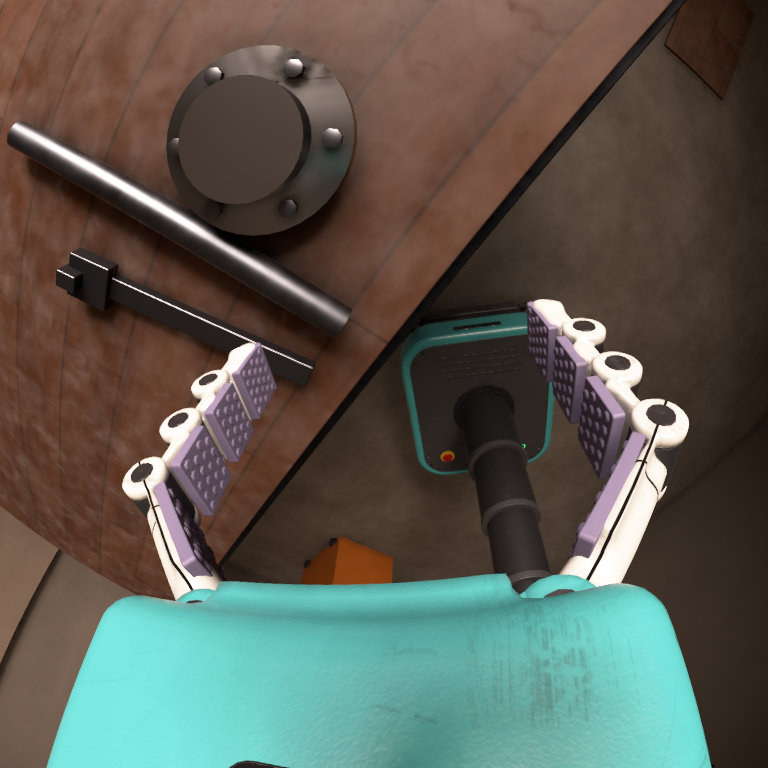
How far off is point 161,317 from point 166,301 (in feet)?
0.063

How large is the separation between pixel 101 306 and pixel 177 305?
3.76 inches

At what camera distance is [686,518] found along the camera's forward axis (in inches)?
65.69

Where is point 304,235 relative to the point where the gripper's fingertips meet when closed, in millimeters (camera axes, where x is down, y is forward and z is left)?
(-118, 176, 74)

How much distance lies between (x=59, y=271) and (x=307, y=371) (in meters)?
0.295

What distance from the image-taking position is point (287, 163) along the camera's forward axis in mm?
243

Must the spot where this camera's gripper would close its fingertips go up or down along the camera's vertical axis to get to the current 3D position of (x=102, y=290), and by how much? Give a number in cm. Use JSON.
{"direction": "up", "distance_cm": 8.5}

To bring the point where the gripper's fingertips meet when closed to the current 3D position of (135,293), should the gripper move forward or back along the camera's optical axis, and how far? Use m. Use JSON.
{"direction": "forward", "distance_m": 0.193}

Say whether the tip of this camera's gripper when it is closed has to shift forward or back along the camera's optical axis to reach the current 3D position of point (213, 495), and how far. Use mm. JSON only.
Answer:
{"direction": "back", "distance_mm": 40}

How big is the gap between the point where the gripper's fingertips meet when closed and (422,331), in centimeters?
100.4

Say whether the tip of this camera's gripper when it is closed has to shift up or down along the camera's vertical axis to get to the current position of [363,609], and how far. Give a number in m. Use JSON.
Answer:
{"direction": "down", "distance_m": 0.041}

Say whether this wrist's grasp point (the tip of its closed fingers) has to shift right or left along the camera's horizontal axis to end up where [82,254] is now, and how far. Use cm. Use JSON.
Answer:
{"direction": "left", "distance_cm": 32.1}

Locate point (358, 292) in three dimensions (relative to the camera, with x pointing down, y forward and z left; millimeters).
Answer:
(-84, 353, 23)

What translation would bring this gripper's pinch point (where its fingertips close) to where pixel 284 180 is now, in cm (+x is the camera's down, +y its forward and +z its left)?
(-13.3, 10.0, 7.5)

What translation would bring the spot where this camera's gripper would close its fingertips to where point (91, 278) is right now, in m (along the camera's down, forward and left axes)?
(-0.098, 0.174, 0.310)

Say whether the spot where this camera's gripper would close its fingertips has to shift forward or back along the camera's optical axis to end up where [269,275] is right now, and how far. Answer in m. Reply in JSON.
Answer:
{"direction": "forward", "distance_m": 0.167}

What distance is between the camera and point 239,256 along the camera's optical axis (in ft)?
1.009

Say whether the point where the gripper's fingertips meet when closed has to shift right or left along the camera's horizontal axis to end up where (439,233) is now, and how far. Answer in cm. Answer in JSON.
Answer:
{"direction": "right", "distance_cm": 4.4}

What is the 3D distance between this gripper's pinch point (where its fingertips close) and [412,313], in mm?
259

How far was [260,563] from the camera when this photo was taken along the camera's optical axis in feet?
7.347
